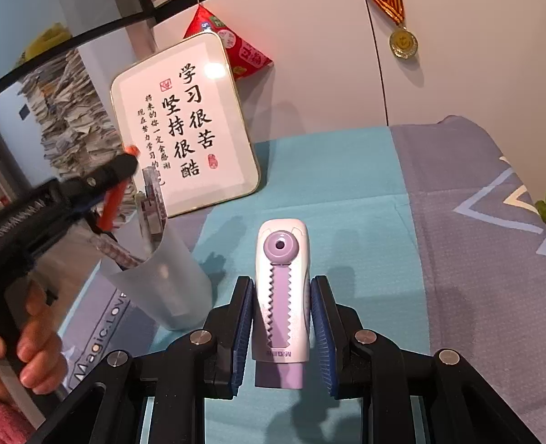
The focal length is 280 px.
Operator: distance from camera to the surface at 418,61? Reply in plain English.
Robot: The surface at 418,61 sits about 44.8 centimetres away.
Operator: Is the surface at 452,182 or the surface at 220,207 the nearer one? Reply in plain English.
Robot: I'd say the surface at 452,182.
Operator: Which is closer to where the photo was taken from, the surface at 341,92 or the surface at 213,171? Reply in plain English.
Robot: Going with the surface at 213,171.
